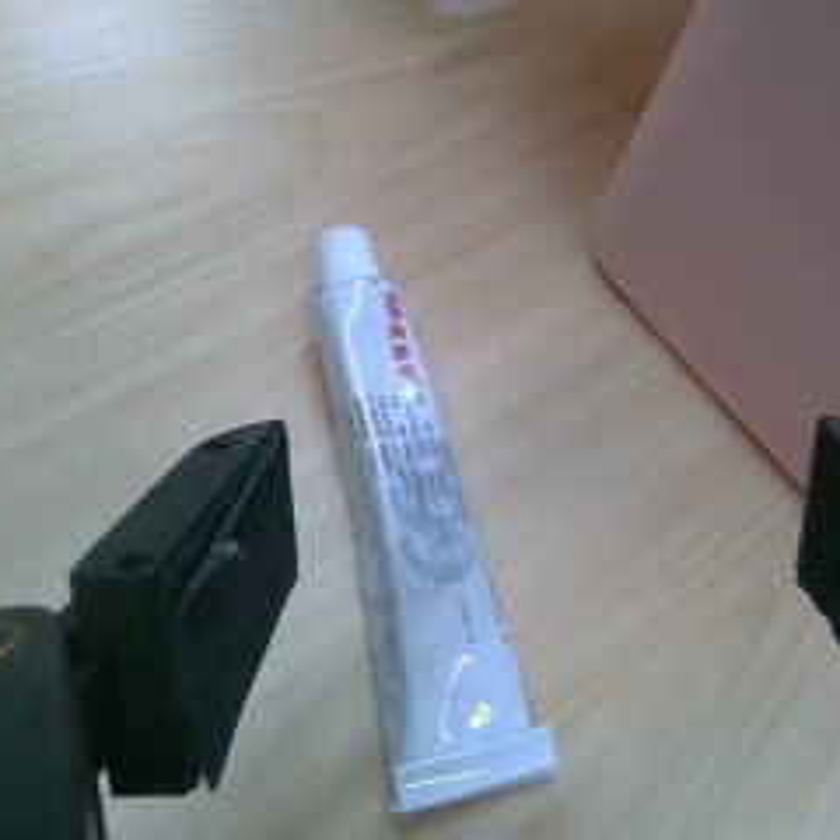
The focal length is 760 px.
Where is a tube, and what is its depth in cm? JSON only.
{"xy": [421, 526], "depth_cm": 15.2}
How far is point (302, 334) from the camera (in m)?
0.182
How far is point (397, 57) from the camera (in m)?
0.236
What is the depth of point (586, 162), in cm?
23.5
